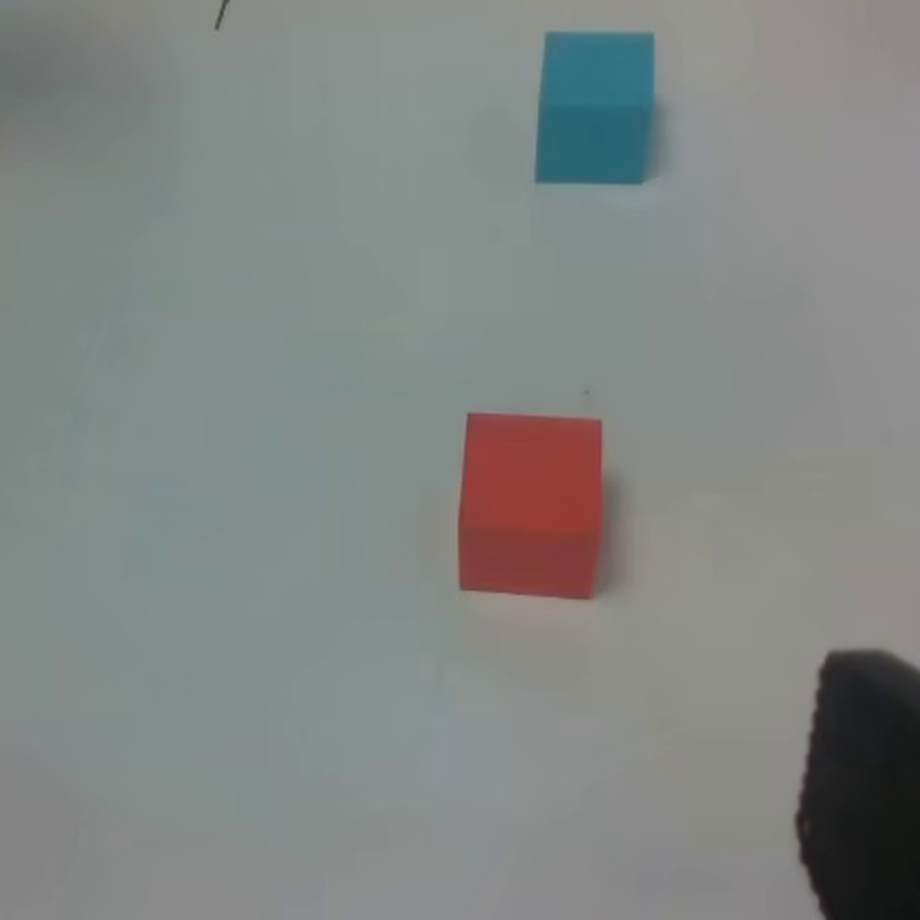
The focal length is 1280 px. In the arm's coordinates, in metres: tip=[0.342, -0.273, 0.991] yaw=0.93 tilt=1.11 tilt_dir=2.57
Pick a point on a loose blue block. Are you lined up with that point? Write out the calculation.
Loose blue block: at (598, 104)
Where the gripper would land, going straight down: below the picture
Gap right in the picture ≈ 0.099 m
Gap up in the picture ≈ 0.333 m
Picture right, in the arm's axes = (cos(yaw), sin(yaw)) = (cos(0.93), sin(0.93)) = (0.598, 0.802)
Picture up, in the arm's axes = (-sin(yaw), cos(yaw)) = (-0.802, 0.598)
Move = gap right * picture right + gap up * picture up = 0.099 * (0.598, 0.802) + 0.333 * (-0.802, 0.598) = (-0.208, 0.279) m
Goal = tip + move = (0.342, -0.273) + (-0.208, 0.279) = (0.134, 0.006) m
Length of the move = sqrt((-0.208)^2 + 0.279^2) = 0.348 m
Lined up (within 0.02 m)? 0.348 >= 0.02, so no
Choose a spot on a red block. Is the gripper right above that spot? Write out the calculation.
Red block: at (532, 505)
Where the gripper would land, going straight down: below the picture
Gap right in the picture ≈ 0.053 m
Gap up in the picture ≈ 0.165 m
Picture right, in the arm's axes = (cos(yaw), sin(yaw)) = (cos(0.93), sin(0.93)) = (0.598, 0.802)
Picture up, in the arm's axes = (-sin(yaw), cos(yaw)) = (-0.802, 0.598)
Move = gap right * picture right + gap up * picture up = 0.053 * (0.598, 0.802) + 0.165 * (-0.802, 0.598) = (-0.101, 0.141) m
Goal = tip + move = (0.342, -0.273) + (-0.101, 0.141) = (0.241, -0.132) m
Length of the move = sqrt((-0.101)^2 + 0.141^2) = 0.173 m
Lined up (within 0.02 m)? 0.173 >= 0.02, so no
